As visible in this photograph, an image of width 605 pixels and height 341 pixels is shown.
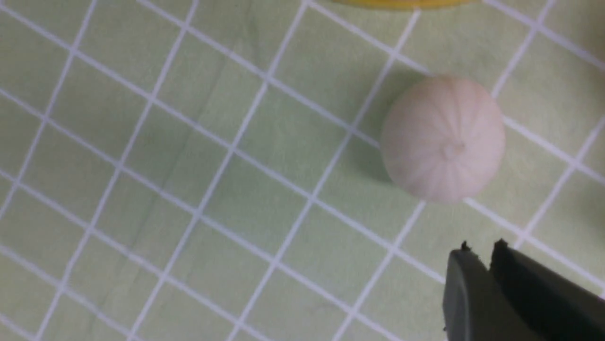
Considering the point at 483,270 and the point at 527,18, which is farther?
the point at 527,18

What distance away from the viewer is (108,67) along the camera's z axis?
0.730 feet

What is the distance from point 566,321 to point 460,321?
0.02 metres

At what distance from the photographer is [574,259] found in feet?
0.68

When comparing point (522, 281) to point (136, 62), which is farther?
point (136, 62)

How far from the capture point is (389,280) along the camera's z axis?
219 mm

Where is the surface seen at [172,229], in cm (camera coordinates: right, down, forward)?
(-7.4, 2.8, 23.0)

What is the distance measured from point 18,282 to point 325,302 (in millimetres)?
177

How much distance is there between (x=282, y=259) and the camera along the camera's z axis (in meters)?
0.22

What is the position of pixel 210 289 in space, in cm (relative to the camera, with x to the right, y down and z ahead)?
(-5.5, 6.0, 23.2)

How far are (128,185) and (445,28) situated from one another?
7.00 inches

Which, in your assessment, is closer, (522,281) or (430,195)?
(522,281)

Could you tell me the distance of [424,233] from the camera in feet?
0.70

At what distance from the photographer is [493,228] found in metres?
0.21

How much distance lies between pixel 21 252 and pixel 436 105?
9.33 inches

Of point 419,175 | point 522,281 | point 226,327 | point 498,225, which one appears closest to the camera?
point 522,281

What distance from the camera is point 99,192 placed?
0.23 meters

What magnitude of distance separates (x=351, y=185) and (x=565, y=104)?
104mm

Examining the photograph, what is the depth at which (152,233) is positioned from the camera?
23.2 cm

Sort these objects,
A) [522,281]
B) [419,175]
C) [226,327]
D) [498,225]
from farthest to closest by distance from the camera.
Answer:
[226,327], [498,225], [419,175], [522,281]

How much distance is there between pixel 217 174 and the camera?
0.22 metres

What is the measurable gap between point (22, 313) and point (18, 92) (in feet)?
0.42

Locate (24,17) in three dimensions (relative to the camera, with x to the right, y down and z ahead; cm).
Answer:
(-15.1, -8.5, 22.6)
